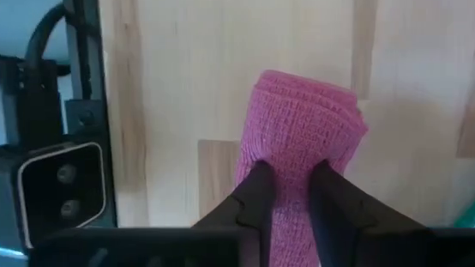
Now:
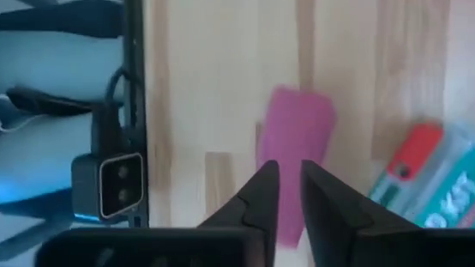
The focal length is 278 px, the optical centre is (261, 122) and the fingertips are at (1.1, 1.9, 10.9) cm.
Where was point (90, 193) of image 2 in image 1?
[5, 213]
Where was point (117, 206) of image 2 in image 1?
[57, 225]
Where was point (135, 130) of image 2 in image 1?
[90, 105]
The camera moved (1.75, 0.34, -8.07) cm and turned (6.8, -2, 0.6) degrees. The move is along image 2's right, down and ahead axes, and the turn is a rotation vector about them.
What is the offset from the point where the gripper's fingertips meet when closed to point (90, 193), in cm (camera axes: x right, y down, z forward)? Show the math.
Same point in image 1: (5, 213)
Lens distortion: small
Without the rotation = (5, 213) rotated by (-6.8, 2, -0.6) degrees = (12, 250)
Disparity in x = 12 - 90 = -78 px
Pixels from centre = 12 - 261 = -249 px
Depth = (focal length * move right - pixels from centre * move ahead) / disparity = (278 * 1.75 - (-249) * (-8.07)) / (-78) = (486.5 - 2009.43) / (-78) = -1522.93 / (-78) = 19.5 cm
Right of the camera = (x - centre x) * depth / focal length = (90 - 261) * 19.5 / 278 = -12.0 cm
Down from the camera = (y - centre y) * depth / focal length = (193 - 122) * 19.5 / 278 = 5.0 cm
From the fingertips = (right, down, depth) - fingertips = (-12.0, 5.0, 19.5) - (1.1, 1.9, 10.9) = (-13.1, 3.1, 8.6) cm
Would the fingertips close on that exact spot? no
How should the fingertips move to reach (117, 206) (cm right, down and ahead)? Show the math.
Same point in image 1: (57, 225)
Lens distortion: small
Without the rotation = (57, 225) rotated by (-6.8, 2, -0.6) degrees = (63, 263)
Disparity in y = 263 - 206 = 57 px
Pixels from centre = 263 - 122 = 141 px
Depth = (focal length * move down - pixels from centre * move ahead) / disparity = (278 * 0.34 - 141 * (-8.07)) / 57 = (94.52 - (-1137.87)) / 57 = 1232.39 / 57 = 21.6 cm
Right of the camera = (x - centre x) * depth / focal length = (117 - 261) * 21.6 / 278 = -11.2 cm
Down from the camera = (y - centre y) * depth / focal length = (206 - 122) * 21.6 / 278 = 6.5 cm
From the fingertips = (right, down, depth) - fingertips = (-11.2, 6.5, 21.6) - (1.1, 1.9, 10.9) = (-12.3, 4.6, 10.7) cm
Would the fingertips close on that exact spot? no
